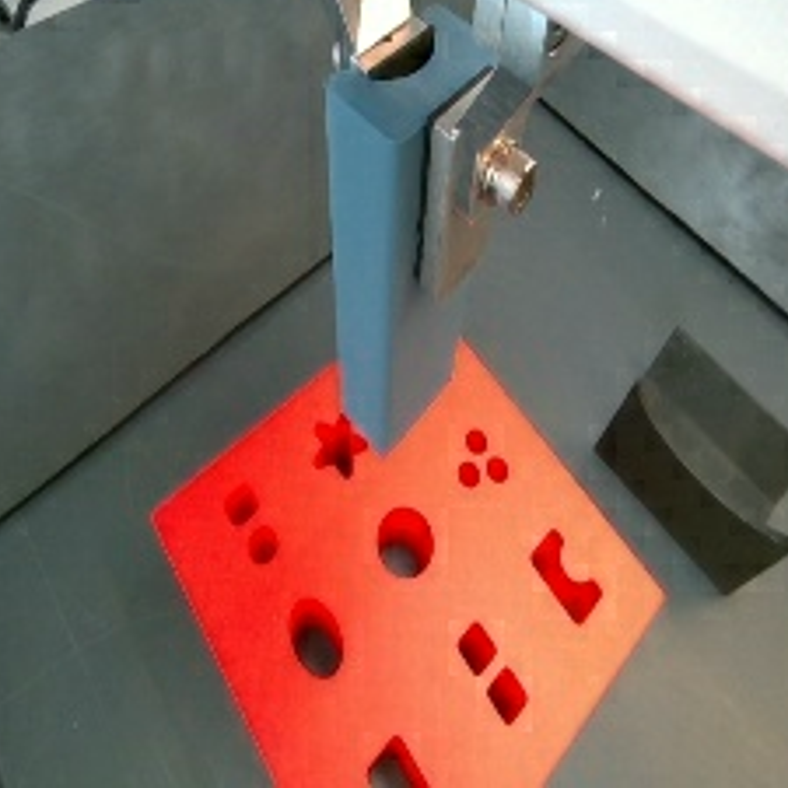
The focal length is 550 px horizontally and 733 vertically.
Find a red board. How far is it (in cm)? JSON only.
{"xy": [446, 607], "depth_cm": 32.6}
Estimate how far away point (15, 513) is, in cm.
38.0
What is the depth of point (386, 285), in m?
0.147
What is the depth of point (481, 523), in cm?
35.2
